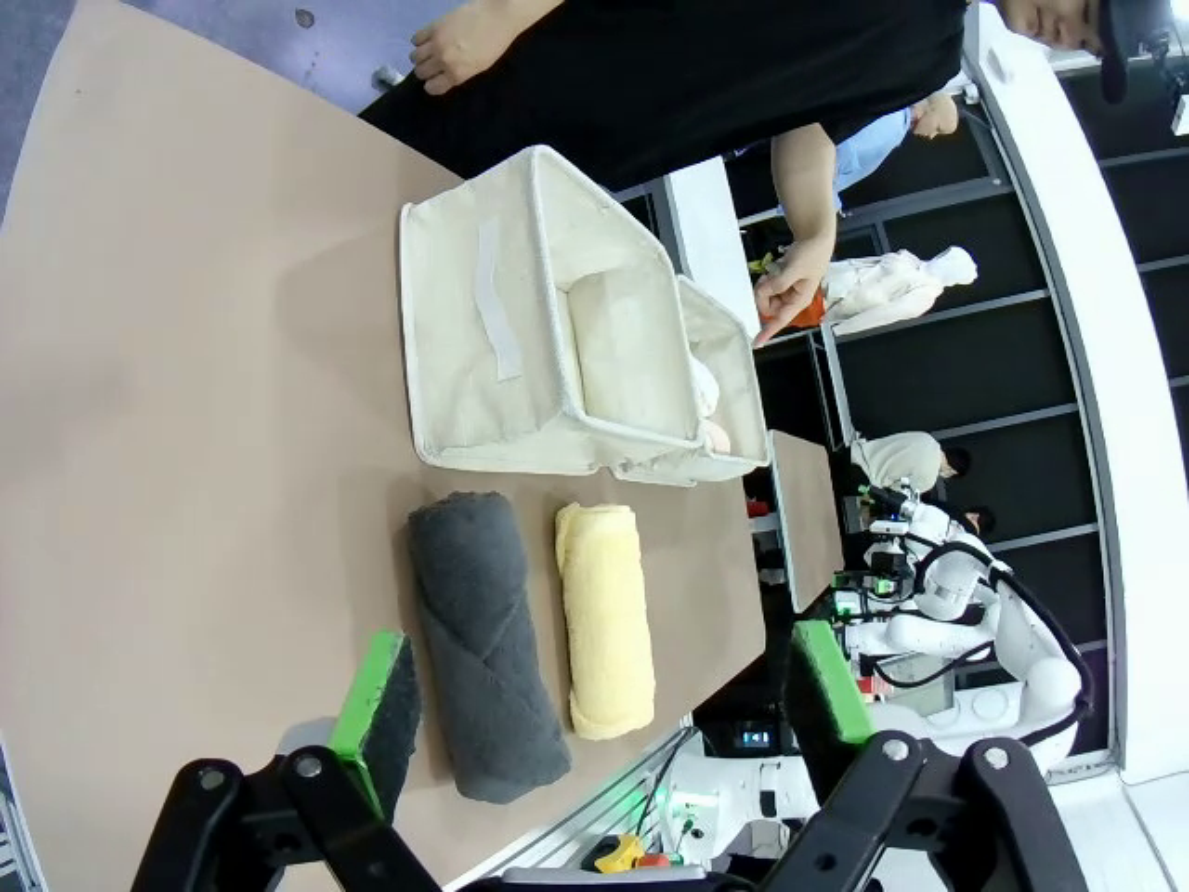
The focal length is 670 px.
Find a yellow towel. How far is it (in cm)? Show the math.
Pixel: (614, 686)
Opposite edges: (595, 507), (616, 737)
Span in the image = sqrt((616 - 595)^2 + (737 - 507)^2) = 231 px
True span: about 20.8 cm
Distance = focal length * true span / span in the image = 670 * 20.8 / 231 = 60.3 cm
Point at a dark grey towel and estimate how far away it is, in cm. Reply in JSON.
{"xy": [502, 729], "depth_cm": 40.9}
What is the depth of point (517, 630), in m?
0.444
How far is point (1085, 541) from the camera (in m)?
3.552
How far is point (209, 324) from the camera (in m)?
0.340
